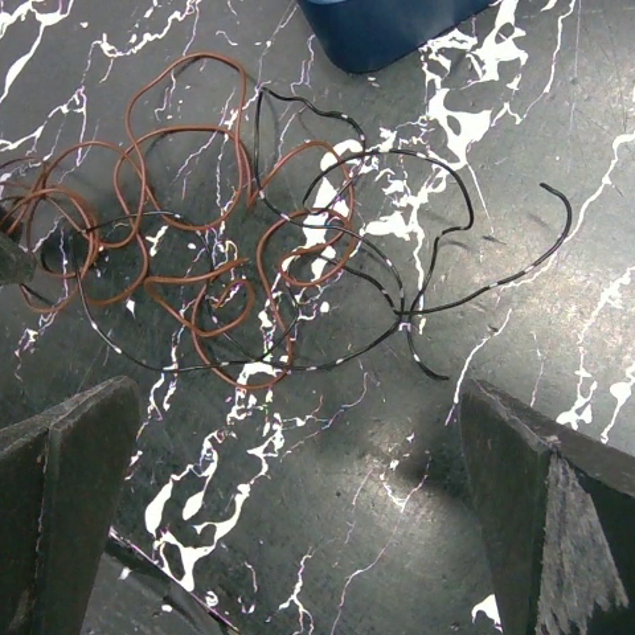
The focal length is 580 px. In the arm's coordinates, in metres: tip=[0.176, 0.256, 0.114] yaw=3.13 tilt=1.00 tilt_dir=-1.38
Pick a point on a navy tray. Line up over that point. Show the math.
Navy tray: at (368, 29)
Spot straight below the gripper: (376, 386)
Error right in the picture ≈ 0.006 m
Error up in the picture ≈ 0.139 m
Picture right, in the arm's axes = (cos(yaw), sin(yaw)) = (cos(3.13), sin(3.13)) = (-1.000, 0.012)
Picture up, in the arm's axes = (-sin(yaw), cos(yaw)) = (-0.012, -1.000)
Move = error right × picture right + error up × picture up = 0.006 × (-1.000, 0.012) + 0.139 × (-0.012, -1.000) = (-0.008, -0.139) m
Goal = tip + move = (0.176, 0.256) + (-0.008, -0.139) = (0.168, 0.117) m
Length of the move = √((-0.008)² + (-0.139)²) = 0.139 m
Lined up before moving (within 0.02 m)? 0.139 ≥ 0.02, so no
